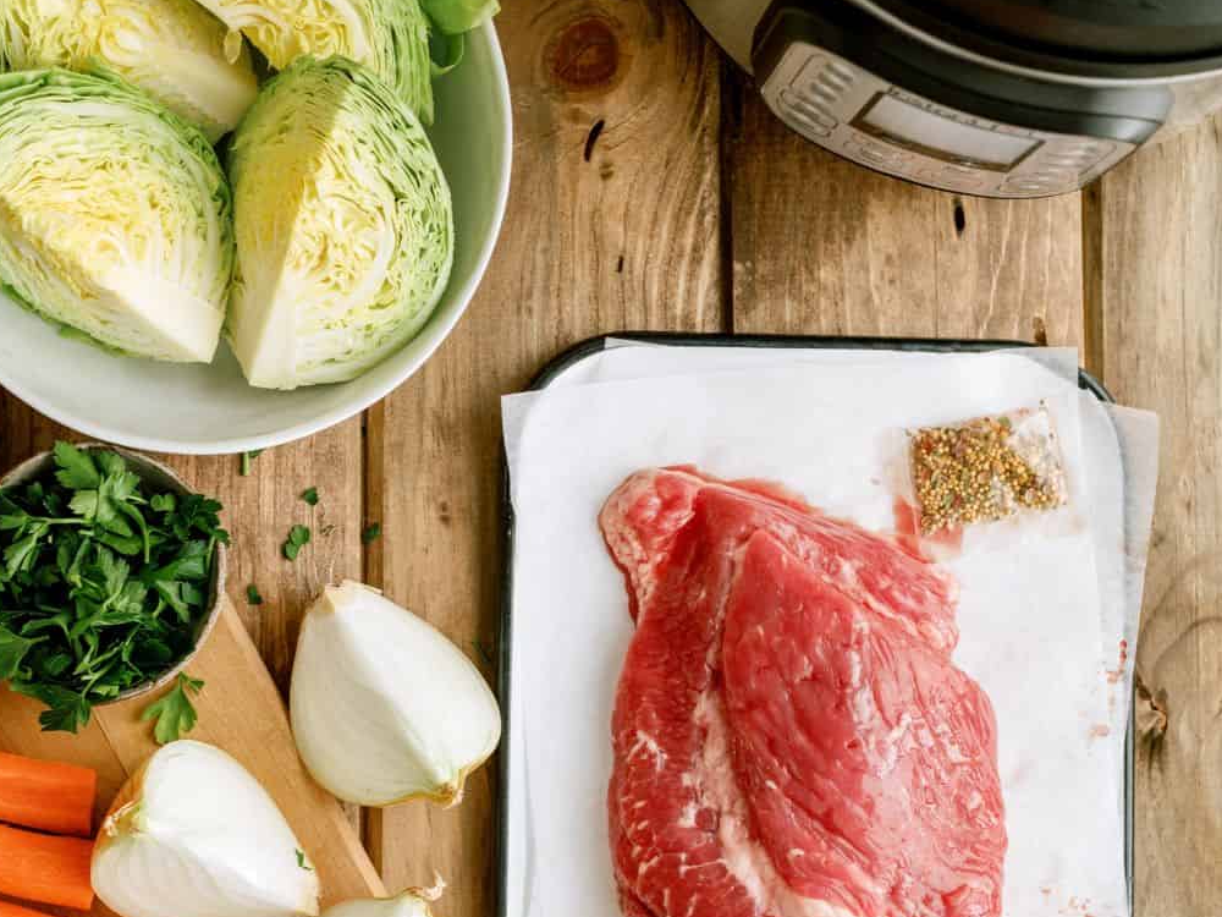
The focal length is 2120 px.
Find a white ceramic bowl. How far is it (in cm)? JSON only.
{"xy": [221, 383], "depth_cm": 73.8}
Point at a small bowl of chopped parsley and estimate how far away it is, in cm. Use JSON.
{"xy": [89, 582], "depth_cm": 71.3}
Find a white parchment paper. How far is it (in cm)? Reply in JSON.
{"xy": [1044, 761], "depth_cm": 79.4}
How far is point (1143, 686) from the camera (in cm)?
80.9
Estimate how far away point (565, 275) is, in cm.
79.3
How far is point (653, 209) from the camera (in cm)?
79.5
